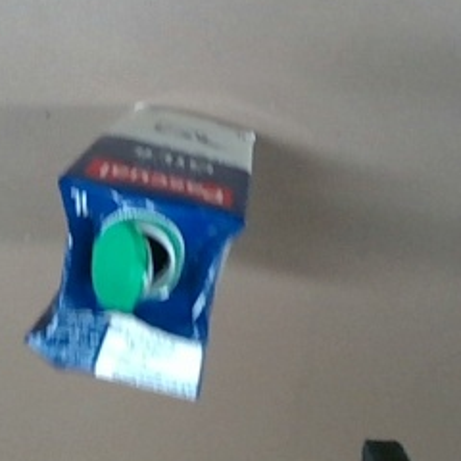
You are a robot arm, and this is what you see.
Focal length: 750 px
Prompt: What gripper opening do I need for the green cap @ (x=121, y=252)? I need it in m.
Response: Looks like 0.021 m.

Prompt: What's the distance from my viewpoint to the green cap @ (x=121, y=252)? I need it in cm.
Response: It's about 26.6 cm away.

